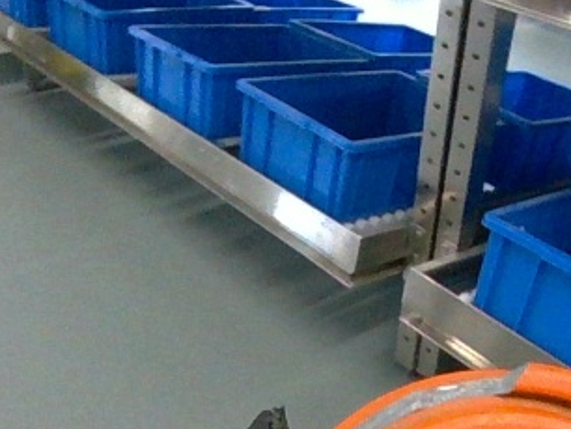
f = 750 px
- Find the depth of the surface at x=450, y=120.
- 1.251 meters
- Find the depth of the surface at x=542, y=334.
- 1.072 meters
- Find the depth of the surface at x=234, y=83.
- 1.680 meters
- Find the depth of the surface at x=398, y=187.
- 1.464 meters
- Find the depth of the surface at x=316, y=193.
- 1.438 meters
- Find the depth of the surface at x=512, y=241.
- 1.069 meters
